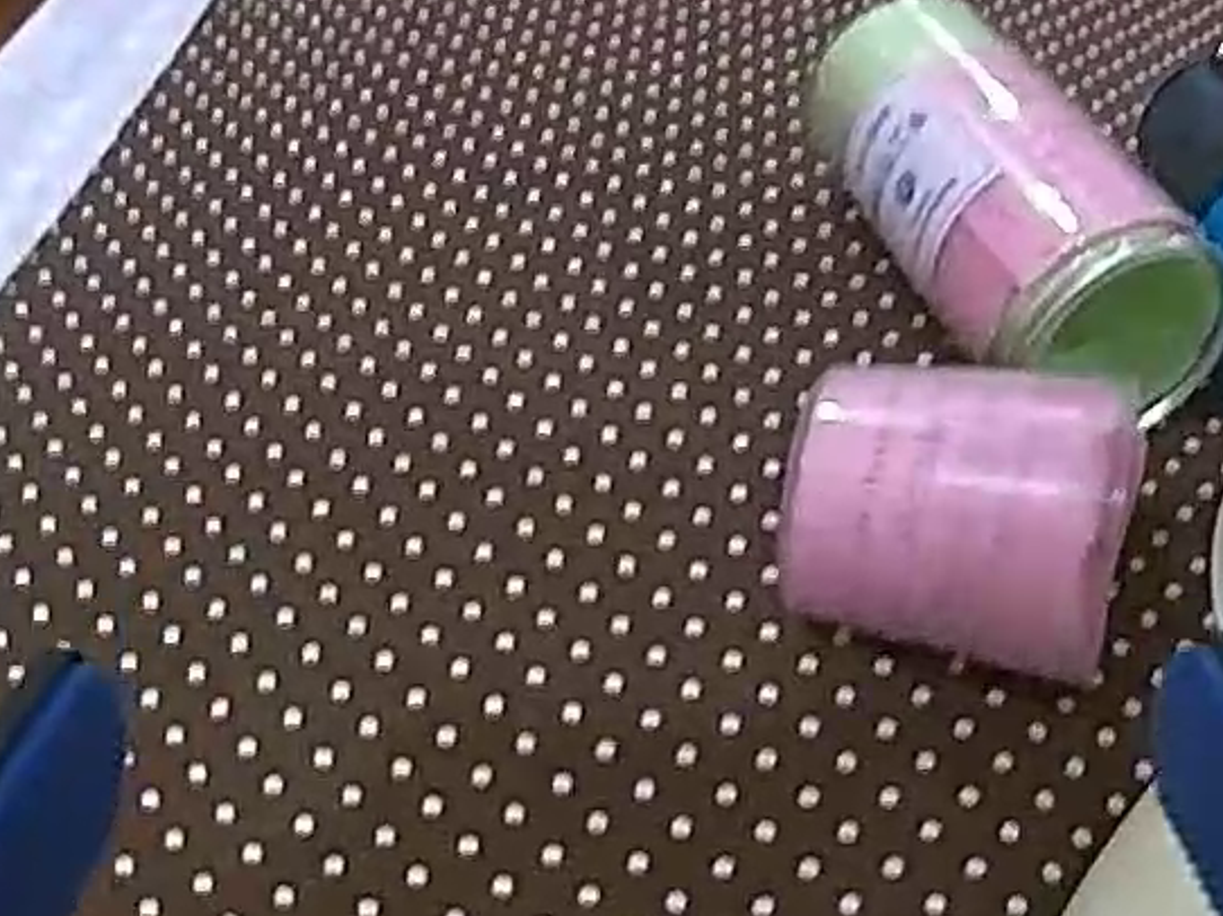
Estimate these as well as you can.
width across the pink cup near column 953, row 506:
67 mm.
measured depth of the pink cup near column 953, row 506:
261 mm.
